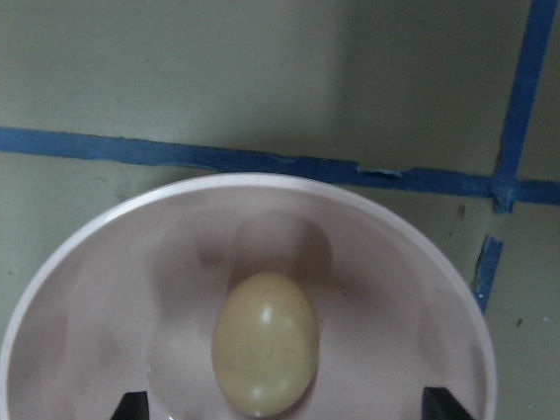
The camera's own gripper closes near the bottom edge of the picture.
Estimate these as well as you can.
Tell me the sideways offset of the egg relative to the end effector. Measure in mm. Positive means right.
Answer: -6
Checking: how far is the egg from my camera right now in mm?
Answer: 168
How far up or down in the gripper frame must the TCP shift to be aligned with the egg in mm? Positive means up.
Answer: +17
